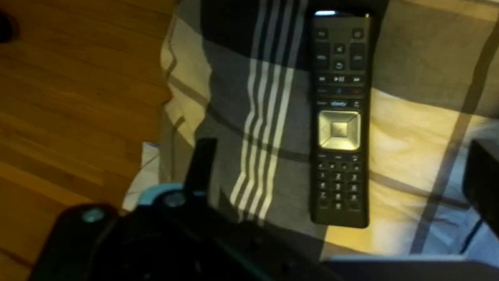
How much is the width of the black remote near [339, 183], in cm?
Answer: 4.1 cm.
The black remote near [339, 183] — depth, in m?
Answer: 0.381 m.
